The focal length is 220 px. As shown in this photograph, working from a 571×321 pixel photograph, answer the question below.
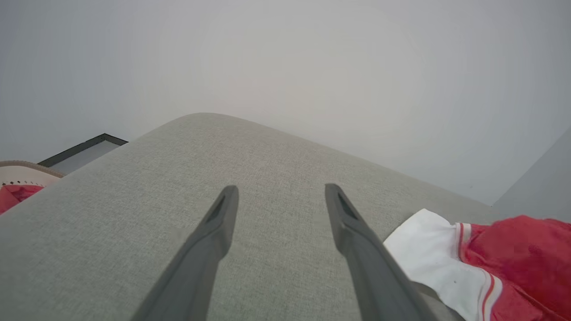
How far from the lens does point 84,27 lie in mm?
632

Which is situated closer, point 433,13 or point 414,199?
point 414,199

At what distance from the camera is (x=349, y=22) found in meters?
0.503

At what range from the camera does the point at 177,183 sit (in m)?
0.262

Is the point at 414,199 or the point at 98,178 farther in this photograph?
the point at 414,199

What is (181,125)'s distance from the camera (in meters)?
0.401

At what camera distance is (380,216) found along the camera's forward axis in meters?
0.288

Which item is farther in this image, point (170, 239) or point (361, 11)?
point (361, 11)

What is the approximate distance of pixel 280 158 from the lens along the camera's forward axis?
35.7 cm

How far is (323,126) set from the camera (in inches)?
25.38

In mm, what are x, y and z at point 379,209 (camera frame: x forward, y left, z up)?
(299, -130, -54)

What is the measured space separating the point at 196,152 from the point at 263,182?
11.7 centimetres

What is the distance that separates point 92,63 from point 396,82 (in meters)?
0.958

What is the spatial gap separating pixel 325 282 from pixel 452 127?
23.28 inches

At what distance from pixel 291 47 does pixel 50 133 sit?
807 millimetres

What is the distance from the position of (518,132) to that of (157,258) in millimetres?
816

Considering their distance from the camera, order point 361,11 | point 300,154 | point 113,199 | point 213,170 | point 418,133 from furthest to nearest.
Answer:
point 418,133 > point 361,11 > point 300,154 > point 213,170 > point 113,199

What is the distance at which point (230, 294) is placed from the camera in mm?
175

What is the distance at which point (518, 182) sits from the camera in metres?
0.656

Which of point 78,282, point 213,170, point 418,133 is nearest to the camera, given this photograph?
point 78,282

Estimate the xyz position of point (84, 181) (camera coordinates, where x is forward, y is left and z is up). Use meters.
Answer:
(0.244, 0.231, -0.012)

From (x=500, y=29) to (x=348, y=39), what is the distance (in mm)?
331

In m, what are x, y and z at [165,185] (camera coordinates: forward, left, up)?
(0.256, 0.141, -0.017)
